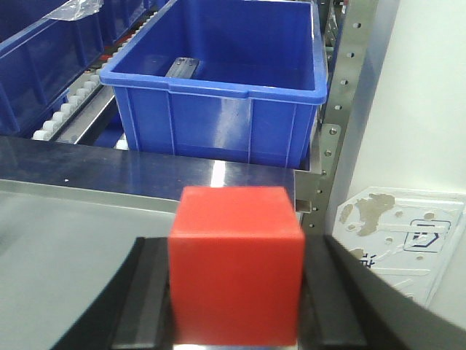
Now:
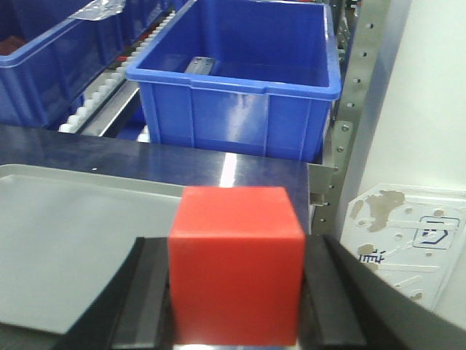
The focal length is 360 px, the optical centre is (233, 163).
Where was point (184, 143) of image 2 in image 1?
[164, 150]
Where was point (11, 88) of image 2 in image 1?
out of view
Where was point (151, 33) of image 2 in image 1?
[134, 32]
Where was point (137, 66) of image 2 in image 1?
[113, 70]
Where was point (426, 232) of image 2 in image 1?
[416, 235]
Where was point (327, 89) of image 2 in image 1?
[313, 92]
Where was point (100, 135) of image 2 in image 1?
[75, 142]
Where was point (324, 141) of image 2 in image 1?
[311, 146]
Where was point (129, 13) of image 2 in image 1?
[110, 12]
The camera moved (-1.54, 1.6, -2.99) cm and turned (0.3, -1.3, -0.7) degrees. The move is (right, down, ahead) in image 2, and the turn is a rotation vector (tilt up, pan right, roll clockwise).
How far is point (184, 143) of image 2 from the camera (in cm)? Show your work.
In image 1: (164, 150)
Lens distortion: small
Corrected for the turn = (164, 150) rotated by (-0.3, 1.3, 0.7) degrees = (173, 151)
Shift in x = 173 - 184 = -11 px
Pixels from centre = 173 - 233 = -60 px
Depth = (focal length * move right - pixels from centre * move ahead) / shift = (360 * (-1.54) - (-60) * (-2.99)) / (-11) = (-554.4 - 179.4) / (-11) = -733.8 / (-11) = 66.7 cm
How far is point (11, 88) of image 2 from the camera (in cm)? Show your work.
In image 1: out of view, so can't triangulate
Estimated depth ~ 66.0 cm
